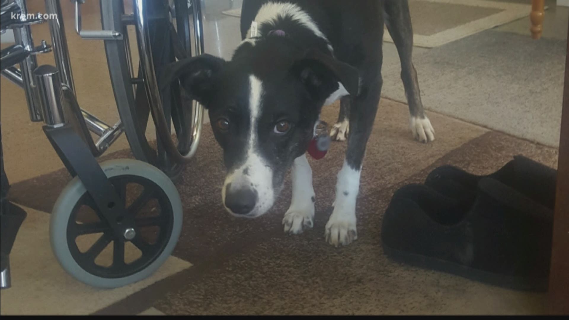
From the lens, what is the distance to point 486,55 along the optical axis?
1.90m

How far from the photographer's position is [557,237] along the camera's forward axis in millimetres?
908

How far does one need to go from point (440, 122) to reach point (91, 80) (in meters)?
1.14

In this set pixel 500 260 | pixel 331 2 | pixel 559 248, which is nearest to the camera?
pixel 559 248

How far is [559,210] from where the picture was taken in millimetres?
898

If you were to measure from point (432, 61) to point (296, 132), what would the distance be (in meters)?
0.97

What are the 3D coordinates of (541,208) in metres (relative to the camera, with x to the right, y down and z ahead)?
(0.48, 0.09, 1.05)

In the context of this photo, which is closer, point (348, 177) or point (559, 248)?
point (559, 248)

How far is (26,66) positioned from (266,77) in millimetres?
451

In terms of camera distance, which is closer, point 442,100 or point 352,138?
point 352,138

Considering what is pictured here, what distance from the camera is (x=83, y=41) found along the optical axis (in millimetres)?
1054

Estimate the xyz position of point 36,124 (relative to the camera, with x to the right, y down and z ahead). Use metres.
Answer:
(-0.39, -0.06, 0.88)

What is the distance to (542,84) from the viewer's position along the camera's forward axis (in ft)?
5.60

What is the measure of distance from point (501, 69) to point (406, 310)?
1207 mm

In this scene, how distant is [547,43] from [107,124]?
1.09 m

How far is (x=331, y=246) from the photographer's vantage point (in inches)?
49.3

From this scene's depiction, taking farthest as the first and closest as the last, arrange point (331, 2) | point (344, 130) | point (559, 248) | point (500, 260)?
point (344, 130), point (331, 2), point (500, 260), point (559, 248)

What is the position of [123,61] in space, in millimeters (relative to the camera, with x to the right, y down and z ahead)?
(-326, -200, 1134)

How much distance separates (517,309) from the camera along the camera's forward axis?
0.99 meters

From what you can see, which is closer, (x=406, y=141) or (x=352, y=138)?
(x=352, y=138)

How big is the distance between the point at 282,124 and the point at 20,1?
51cm

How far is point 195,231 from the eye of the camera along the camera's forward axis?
124 cm

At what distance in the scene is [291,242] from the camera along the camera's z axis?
4.17ft
